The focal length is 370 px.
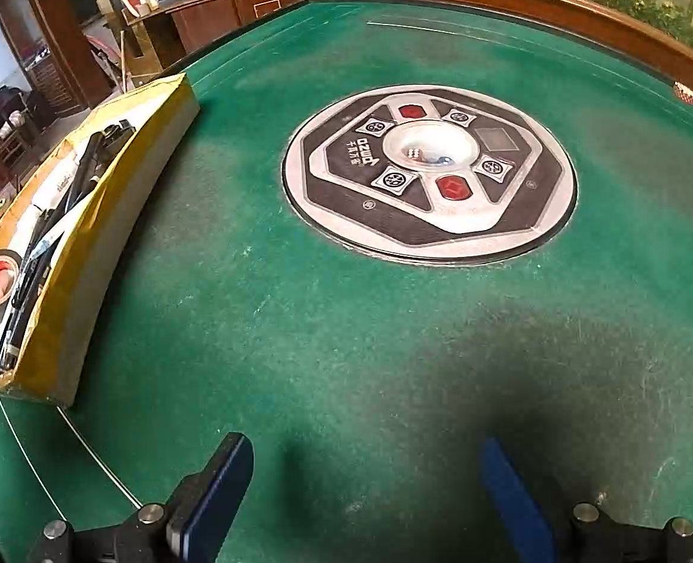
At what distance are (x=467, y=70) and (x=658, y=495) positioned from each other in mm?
363

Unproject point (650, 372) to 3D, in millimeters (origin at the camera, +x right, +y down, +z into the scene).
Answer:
(147, 38, 130)

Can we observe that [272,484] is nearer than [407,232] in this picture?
Yes

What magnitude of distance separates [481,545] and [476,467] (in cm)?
3.2

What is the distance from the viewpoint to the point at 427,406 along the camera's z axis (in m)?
0.140

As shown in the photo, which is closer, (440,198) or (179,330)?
(179,330)

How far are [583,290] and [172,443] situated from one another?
213 millimetres

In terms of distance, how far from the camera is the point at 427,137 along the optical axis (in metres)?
0.237

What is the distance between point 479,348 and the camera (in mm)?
150

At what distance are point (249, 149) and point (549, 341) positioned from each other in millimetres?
234

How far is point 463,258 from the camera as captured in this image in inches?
6.98

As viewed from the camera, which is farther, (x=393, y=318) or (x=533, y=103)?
(x=533, y=103)

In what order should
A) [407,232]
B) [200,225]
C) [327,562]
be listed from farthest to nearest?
[200,225] → [407,232] → [327,562]

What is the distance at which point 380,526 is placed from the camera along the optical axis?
0.115 metres

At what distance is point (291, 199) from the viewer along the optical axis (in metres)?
0.218

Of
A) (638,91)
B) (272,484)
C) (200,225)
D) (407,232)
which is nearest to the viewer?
(272,484)

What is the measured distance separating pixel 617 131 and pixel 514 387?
26.5 centimetres

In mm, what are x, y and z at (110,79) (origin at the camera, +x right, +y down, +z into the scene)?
(-2459, -2230, 2853)

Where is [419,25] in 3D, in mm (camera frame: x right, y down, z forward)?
(88, -346, 397)

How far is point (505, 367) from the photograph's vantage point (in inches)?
5.67

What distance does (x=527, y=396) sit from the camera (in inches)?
5.32

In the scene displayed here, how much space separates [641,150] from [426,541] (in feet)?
1.077

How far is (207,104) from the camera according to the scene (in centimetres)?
32.3
